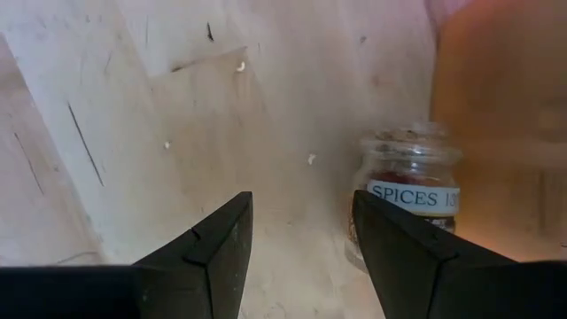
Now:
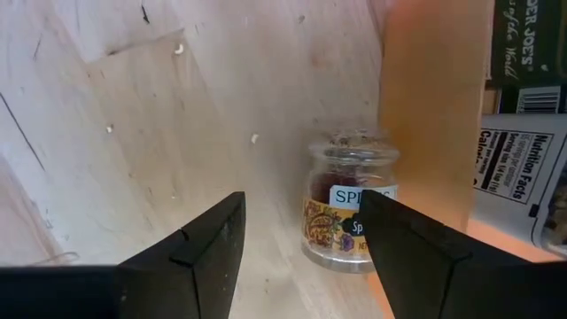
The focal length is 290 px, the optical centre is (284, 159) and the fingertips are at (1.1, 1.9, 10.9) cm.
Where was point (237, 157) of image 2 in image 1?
[292, 176]
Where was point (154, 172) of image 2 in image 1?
[208, 188]
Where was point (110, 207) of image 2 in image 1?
[162, 223]
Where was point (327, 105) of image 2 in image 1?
[386, 125]
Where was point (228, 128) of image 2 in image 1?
[284, 146]
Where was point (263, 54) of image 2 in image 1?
[323, 73]
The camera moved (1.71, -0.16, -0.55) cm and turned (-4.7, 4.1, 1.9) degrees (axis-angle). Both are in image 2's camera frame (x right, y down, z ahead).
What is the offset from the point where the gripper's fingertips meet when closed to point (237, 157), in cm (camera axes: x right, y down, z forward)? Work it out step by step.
In image 1: (292, 176)
Lens distortion: small
With the camera's turn undone = (292, 176) rotated by (4.7, -4.1, -1.9) degrees = (271, 152)
Disparity in x = 271 − 237 = 34 px
Pixels from centre = 271 − 284 = -13 px
Depth = (focal length × move right − pixels from centre × move ahead) ÷ disparity = (290 × 1.71 − (-13) × (-0.55)) ÷ 34 = (495.9 − 7.15) ÷ 34 = 488.75 ÷ 34 = 14.4 cm
Right of the camera = (x − centre x) × depth ÷ focal length = (237 − 284) × 14.4 ÷ 290 = -2.3 cm
Down from the camera = (y − centre y) × depth ÷ focal length = (157 − 159) × 14.4 ÷ 290 = -0.1 cm
From the fingertips = (right, down, depth) − fingertips = (-2.3, -0.1, 14.4) − (1.1, 1.9, 10.9) = (-3.4, -2.0, 3.5) cm
Is that point where the fingertips would close? no
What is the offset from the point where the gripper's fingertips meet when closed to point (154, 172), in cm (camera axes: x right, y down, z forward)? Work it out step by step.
In image 1: (208, 188)
Lens distortion: small
With the camera's turn undone = (208, 188) rotated by (4.7, -4.1, -1.9) degrees = (186, 167)
Disparity in x = 186 − 154 = 32 px
Pixels from centre = 186 − 284 = -98 px
Depth = (focal length × move right − pixels from centre × move ahead) ÷ disparity = (290 × 1.71 − (-98) × (-0.55)) ÷ 32 = (495.9 − 53.9) ÷ 32 = 442 ÷ 32 = 13.8 cm
Right of the camera = (x − centre x) × depth ÷ focal length = (154 − 284) × 13.8 ÷ 290 = -6.2 cm
Down from the camera = (y − centre y) × depth ÷ focal length = (172 − 159) × 13.8 ÷ 290 = 0.6 cm
From the fingertips = (right, down, depth) − fingertips = (-6.2, 0.6, 13.8) − (1.1, 1.9, 10.9) = (-7.3, -1.3, 2.9) cm
Is that point where the fingertips would close? no
